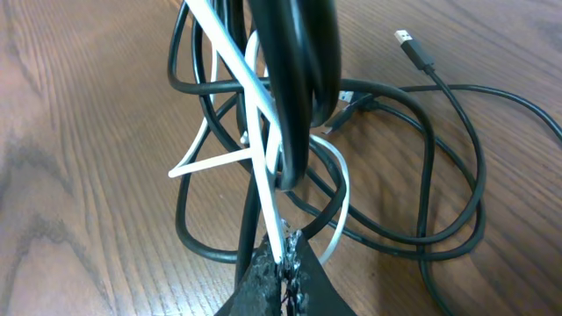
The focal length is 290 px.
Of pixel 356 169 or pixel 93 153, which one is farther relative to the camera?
pixel 93 153

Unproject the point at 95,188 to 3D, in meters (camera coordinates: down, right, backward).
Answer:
(0.027, -0.153, -0.237)

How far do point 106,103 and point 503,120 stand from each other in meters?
0.360

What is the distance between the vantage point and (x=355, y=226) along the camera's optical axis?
0.631ft

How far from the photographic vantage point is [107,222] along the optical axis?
0.716ft

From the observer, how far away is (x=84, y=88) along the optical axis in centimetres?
30.9

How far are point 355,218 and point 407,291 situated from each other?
5.2cm

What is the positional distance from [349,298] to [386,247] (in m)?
0.038

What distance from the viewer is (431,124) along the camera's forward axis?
0.227 meters

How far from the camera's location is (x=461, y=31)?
0.280 meters

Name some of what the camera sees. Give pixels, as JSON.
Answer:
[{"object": "USB plug", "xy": [413, 48]}]

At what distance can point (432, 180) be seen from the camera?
0.664 feet

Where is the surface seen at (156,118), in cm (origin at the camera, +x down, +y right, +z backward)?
(-3.6, -11.5, -26.9)

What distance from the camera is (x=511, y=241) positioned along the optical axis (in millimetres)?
175

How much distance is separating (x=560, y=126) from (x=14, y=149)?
47.1 centimetres

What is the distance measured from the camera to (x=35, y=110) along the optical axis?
30.0 cm

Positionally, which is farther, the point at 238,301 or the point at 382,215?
the point at 382,215

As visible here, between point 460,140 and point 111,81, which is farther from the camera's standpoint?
point 111,81
